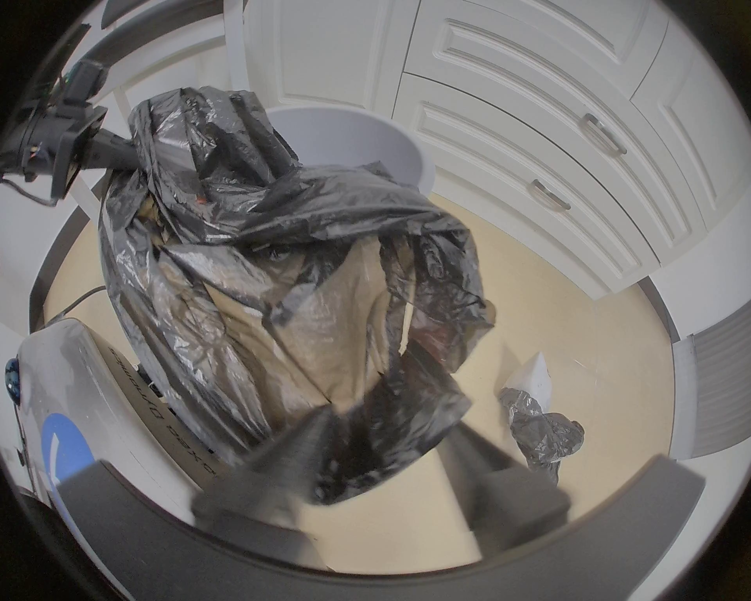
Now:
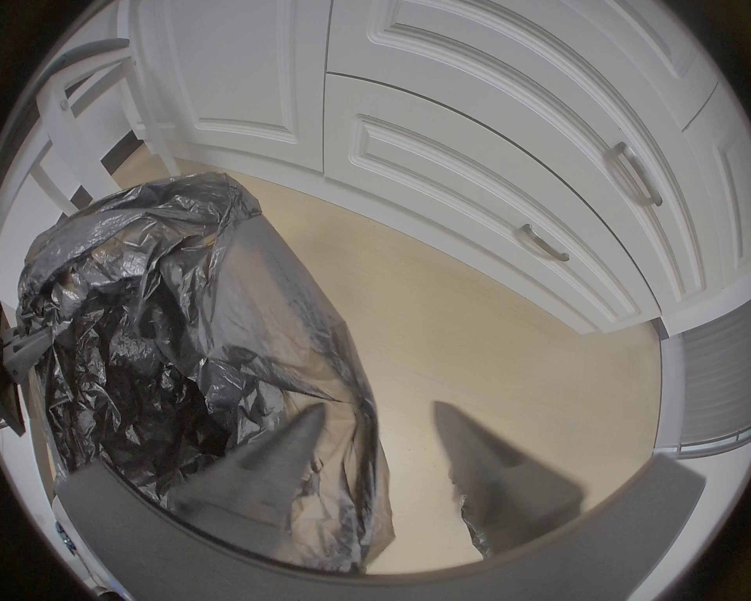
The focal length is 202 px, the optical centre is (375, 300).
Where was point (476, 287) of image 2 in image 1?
[501, 240]
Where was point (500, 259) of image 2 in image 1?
[519, 215]
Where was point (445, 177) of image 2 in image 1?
[477, 145]
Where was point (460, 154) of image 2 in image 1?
[487, 129]
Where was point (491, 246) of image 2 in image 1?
[511, 202]
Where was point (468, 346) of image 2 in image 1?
[499, 279]
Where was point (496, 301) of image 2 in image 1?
[518, 253]
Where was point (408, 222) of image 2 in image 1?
[447, 185]
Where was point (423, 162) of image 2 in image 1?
[462, 135]
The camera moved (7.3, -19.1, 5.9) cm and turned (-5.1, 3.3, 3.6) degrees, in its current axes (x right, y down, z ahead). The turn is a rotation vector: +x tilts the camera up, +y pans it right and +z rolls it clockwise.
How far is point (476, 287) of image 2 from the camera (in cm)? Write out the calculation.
In image 1: (501, 240)
Lens distortion: too large to triangulate
Estimated depth ≈ 41.2 cm
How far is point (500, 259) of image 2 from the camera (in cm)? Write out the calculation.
In image 1: (519, 215)
Lens distortion: too large to triangulate
Estimated depth ≈ 36.0 cm
